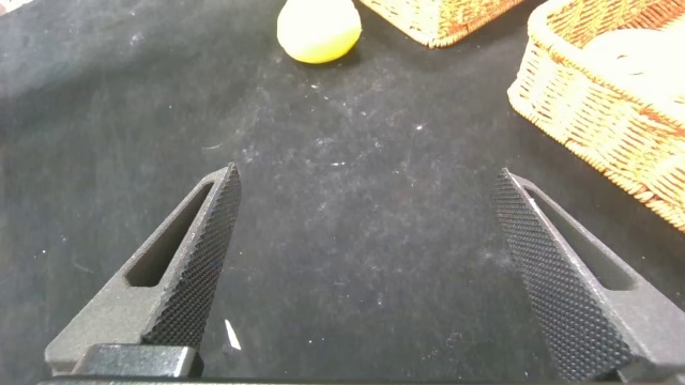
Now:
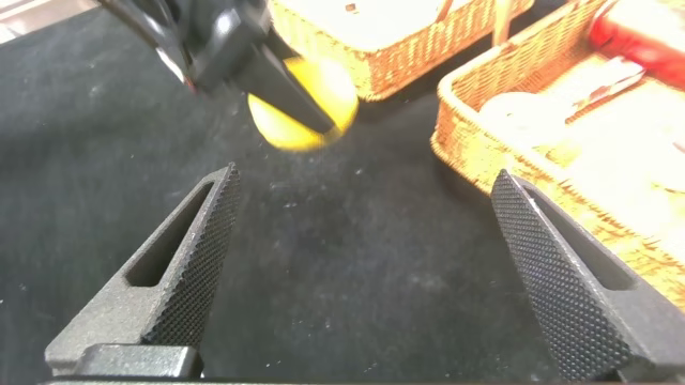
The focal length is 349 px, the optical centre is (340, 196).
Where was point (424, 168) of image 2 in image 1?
[499, 124]
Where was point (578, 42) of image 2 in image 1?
out of view
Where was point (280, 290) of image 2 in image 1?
[326, 257]
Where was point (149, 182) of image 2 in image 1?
[187, 134]
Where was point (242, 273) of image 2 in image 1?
[283, 236]
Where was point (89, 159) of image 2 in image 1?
[127, 109]
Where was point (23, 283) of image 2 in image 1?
[63, 234]
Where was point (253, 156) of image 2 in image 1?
[298, 108]
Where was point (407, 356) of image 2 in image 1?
[475, 345]
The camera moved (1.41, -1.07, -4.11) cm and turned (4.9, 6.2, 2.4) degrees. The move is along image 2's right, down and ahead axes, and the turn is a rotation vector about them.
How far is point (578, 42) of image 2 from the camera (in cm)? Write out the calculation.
Same point in image 1: out of view, so can't triangulate
Estimated depth ≈ 38.8 cm
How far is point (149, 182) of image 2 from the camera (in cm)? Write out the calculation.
Same point in image 1: (187, 134)
Lens distortion: small
With the camera's turn undone = (187, 134) rotated by (-4.9, -6.2, -2.4) degrees = (140, 169)
Disparity in y = 169 - 182 = -13 px
Pixels from centre = 169 - 196 = -27 px
Depth = (focal length * move down - pixels from centre * move ahead) / disparity = (349 * (-1.07) - (-27) * (-4.11)) / (-13) = (-373.43 - 110.97) / (-13) = -484.4 / (-13) = 37.3 cm
